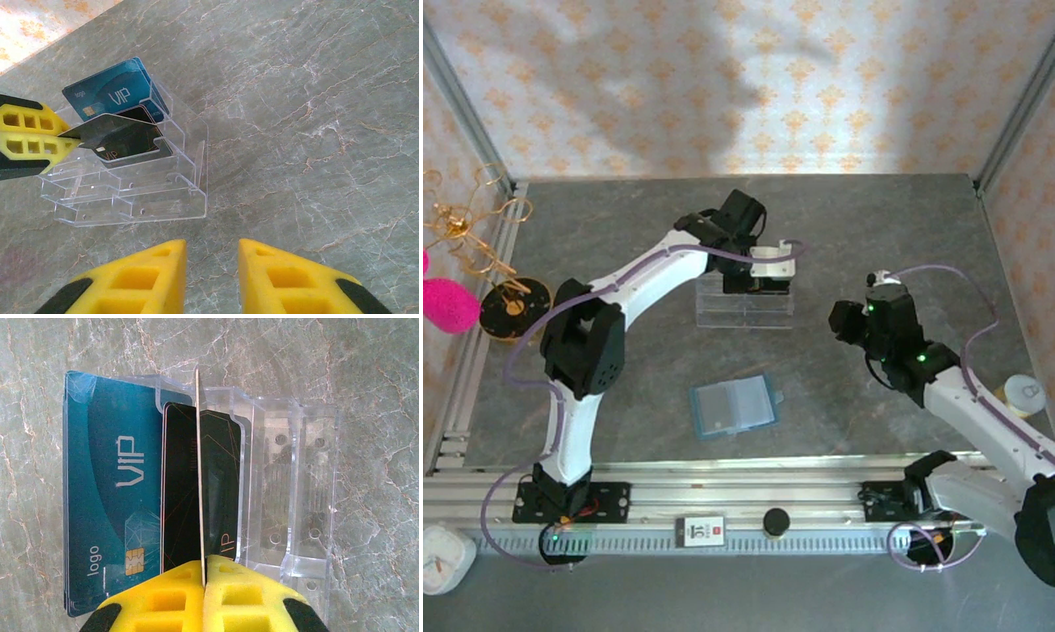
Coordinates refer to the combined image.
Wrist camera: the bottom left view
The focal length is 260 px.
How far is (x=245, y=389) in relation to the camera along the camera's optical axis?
185mm

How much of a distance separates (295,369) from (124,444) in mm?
131

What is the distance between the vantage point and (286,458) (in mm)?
178

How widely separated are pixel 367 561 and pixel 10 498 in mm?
328

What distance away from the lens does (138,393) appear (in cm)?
10.5

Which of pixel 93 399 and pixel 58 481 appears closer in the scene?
pixel 93 399

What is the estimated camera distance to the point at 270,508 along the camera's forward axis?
18.2cm

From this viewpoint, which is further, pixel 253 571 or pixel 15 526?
pixel 15 526

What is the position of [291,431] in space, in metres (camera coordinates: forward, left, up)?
(0.176, -0.058, 0.030)

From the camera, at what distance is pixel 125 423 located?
0.103 metres

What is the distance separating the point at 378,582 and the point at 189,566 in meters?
0.148

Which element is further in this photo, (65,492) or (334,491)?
(334,491)

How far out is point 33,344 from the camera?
0.247m

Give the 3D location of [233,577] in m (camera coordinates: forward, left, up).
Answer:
(0.075, -0.008, -0.030)

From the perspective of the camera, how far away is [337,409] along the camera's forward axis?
6.58 inches

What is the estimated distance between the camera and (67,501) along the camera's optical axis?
0.092 metres

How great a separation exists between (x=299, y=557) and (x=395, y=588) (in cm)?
5.9
